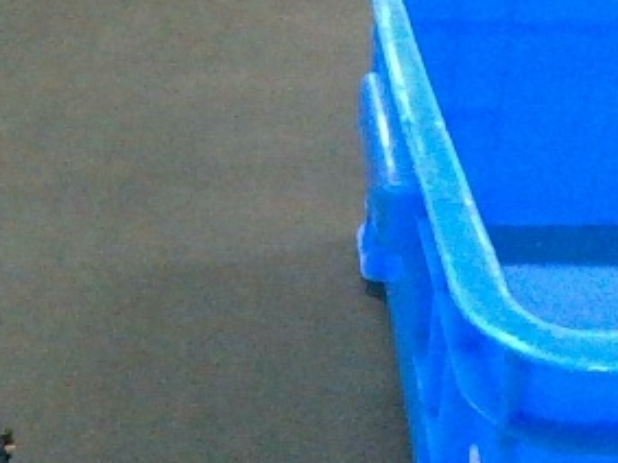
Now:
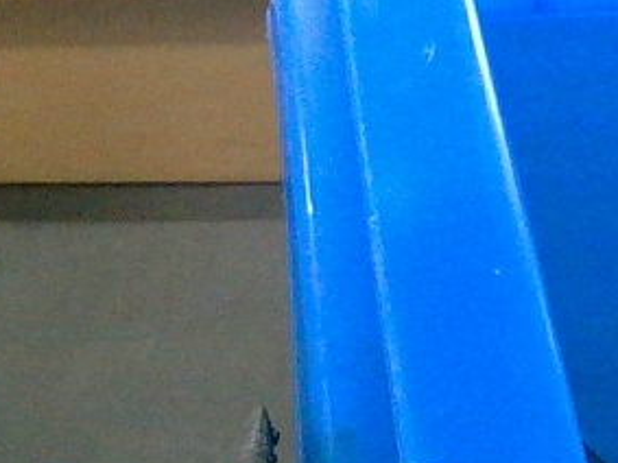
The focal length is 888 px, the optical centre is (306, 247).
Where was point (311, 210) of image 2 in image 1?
moved
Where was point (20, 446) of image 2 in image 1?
[144, 134]
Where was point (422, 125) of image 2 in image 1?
out of view
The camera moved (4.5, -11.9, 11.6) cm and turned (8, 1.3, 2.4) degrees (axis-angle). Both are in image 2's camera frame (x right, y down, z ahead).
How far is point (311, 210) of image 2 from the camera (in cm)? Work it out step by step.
Same point in image 1: it moved, so can't triangulate
Depth ≈ 8.8 cm
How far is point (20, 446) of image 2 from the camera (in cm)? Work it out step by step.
Same point in image 1: (144, 134)
Lens distortion: small
Without the rotation = (144, 134) rotated by (-8, -1.3, -2.4) degrees = (122, 266)
Disparity in y = 266 - 446 = -180 px
Pixels from centre = 266 - 247 = 19 px
Depth = (focal length * move down - pixels from centre * move ahead) / disparity = (888 * (-11.9) - 19 * 11.6) / (-180) = (-10567.2 - 220.4) / (-180) = -10787.6 / (-180) = 59.9 cm
